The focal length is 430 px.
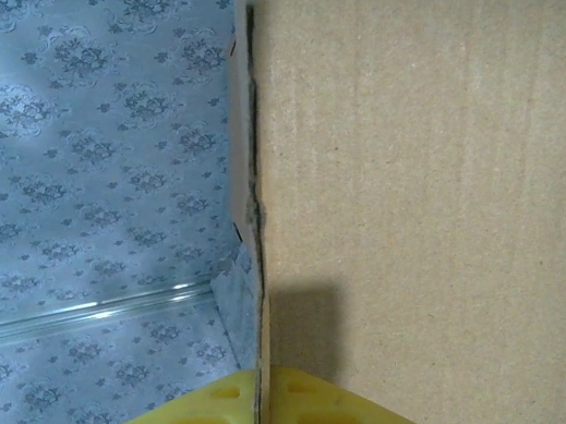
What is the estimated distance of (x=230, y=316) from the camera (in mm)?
661

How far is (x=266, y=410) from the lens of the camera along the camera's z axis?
69 millimetres

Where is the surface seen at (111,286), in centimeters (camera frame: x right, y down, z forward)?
(-28.7, 12.5, 69.4)

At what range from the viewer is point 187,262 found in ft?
2.387

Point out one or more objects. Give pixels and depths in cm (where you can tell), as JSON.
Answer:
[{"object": "paper box", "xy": [432, 186]}, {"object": "patterned wall", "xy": [50, 132], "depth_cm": 47.0}]

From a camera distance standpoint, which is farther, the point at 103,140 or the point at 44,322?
the point at 44,322

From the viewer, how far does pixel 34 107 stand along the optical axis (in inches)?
17.46

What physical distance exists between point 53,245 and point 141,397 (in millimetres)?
263

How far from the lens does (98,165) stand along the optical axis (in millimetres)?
525

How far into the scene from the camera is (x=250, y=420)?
0.226 ft

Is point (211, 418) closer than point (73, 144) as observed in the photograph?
Yes

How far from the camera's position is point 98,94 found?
18.21 inches

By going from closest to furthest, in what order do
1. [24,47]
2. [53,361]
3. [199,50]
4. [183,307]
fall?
[24,47] → [199,50] → [53,361] → [183,307]

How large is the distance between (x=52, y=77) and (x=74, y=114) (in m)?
0.047

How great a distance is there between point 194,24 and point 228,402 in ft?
1.483

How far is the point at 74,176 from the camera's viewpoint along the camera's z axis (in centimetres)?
52.1

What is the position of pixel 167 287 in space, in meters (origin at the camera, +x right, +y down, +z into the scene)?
(-0.206, 0.134, 0.745)

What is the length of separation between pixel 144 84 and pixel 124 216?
20.6cm
